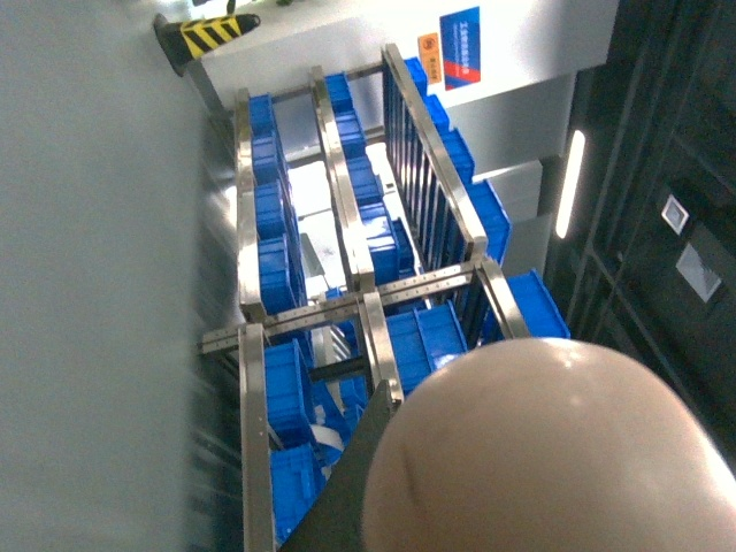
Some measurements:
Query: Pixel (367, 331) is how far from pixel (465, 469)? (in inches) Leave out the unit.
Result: 69.0
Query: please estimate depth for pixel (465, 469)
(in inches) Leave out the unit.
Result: 3.0
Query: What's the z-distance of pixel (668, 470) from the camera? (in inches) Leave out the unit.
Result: 2.9
